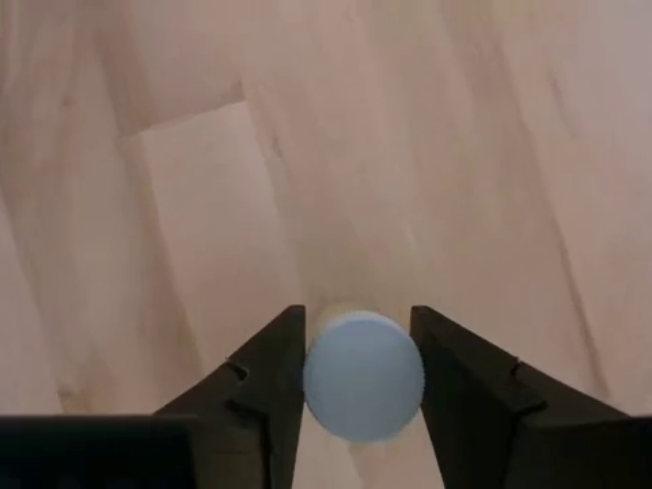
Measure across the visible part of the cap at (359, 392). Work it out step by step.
True span ≈ 2.8 cm
Opposite edges: (348, 441), (379, 314)
Apparent span = √((379 − 348)² + (441 − 314)²) = 131 px
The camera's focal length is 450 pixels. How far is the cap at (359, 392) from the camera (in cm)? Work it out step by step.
Distance from the camera = focal length × true span / apparent span = 450 × 2.8 / 131 = 9.6 cm
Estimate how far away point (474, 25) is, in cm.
15.7
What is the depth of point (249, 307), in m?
0.15
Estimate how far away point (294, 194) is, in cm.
15.5
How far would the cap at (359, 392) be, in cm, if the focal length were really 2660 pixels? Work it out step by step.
Distance from the camera = focal length × true span / apparent span = 2660 × 2.8 / 131 = 56.9 cm
